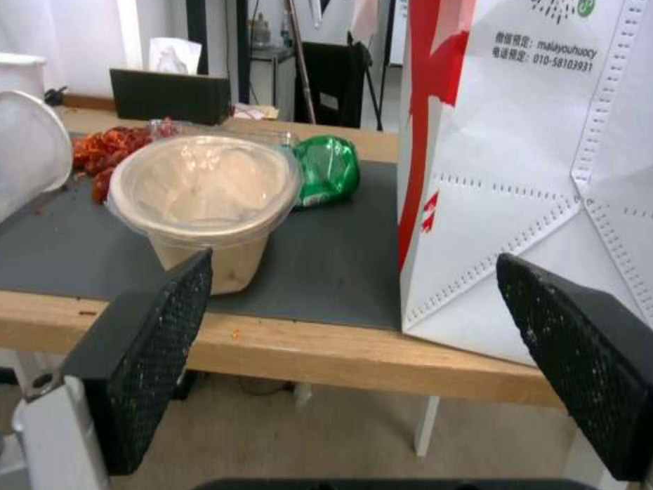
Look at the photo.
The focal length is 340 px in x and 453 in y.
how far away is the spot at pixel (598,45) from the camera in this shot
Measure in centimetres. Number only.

17

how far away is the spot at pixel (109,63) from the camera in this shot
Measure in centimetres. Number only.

79

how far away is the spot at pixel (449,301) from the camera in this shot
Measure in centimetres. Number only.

23

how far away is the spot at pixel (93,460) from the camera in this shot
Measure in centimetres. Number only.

6

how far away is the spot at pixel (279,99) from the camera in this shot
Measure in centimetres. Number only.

210

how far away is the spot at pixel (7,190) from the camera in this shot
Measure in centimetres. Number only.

34

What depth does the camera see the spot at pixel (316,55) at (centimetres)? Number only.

262

